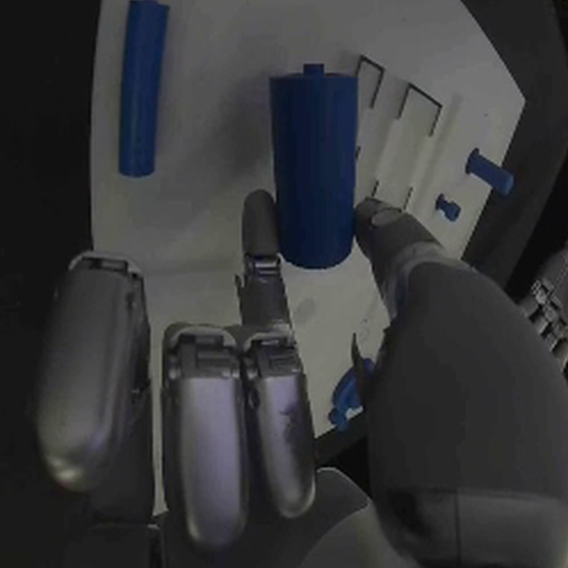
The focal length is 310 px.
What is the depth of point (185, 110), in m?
0.111
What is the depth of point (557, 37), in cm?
27.5
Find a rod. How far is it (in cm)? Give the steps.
Location: (142, 90)
Opposite edges: (132, 177), (148, 2)
Span in pixels = √((148 − 132)² + (177 − 2)²) = 176 px
True span ≈ 5.0 cm
Distance = focal length × true span ÷ span in pixels = 310 × 5.0 ÷ 176 = 8.8 cm
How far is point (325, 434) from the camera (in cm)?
38.0
